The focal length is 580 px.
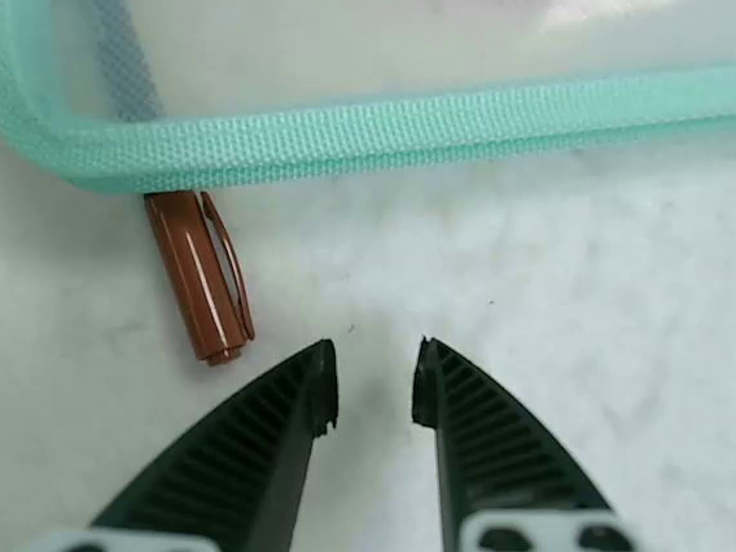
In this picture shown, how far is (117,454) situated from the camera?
0.158 metres

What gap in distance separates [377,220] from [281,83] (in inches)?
1.88

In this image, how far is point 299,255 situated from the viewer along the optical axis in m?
0.172

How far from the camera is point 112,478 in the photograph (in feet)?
0.516

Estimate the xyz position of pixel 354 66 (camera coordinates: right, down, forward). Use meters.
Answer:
(-0.004, -0.060, 0.169)

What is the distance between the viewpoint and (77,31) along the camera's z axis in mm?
165

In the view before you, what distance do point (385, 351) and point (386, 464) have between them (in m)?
0.032

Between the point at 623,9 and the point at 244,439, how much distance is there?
0.530 feet

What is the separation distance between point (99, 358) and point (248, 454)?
84mm

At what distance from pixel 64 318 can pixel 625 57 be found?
0.575 ft

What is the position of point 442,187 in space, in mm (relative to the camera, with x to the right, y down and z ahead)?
(22, -27, 176)

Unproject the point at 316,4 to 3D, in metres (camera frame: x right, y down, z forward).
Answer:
(-0.015, -0.079, 0.171)

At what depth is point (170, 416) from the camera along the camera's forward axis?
0.159 metres

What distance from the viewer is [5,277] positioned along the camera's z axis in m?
0.160

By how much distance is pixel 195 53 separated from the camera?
0.551 feet

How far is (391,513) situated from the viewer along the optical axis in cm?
16.5

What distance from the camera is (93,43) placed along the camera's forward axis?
16.5 cm

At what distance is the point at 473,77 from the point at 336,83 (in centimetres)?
4.0
